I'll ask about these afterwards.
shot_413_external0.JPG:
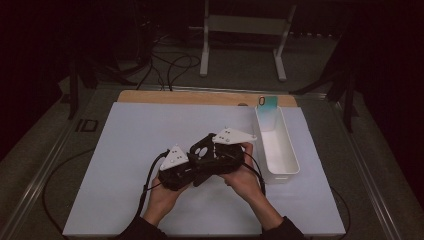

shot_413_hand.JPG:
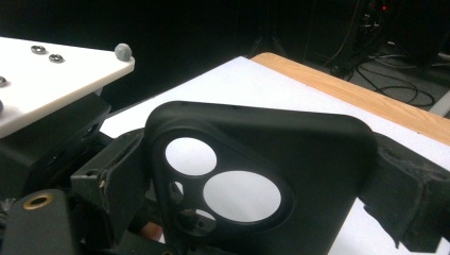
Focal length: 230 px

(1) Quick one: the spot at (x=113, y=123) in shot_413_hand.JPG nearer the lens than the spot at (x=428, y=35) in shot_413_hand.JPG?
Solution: Yes
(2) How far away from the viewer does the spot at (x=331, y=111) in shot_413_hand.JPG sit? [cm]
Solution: 40.5 cm
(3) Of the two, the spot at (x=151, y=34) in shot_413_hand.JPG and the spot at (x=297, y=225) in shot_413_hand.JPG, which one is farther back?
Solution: The spot at (x=151, y=34) in shot_413_hand.JPG
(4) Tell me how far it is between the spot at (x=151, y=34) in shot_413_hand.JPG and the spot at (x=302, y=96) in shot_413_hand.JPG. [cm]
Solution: 86.4 cm
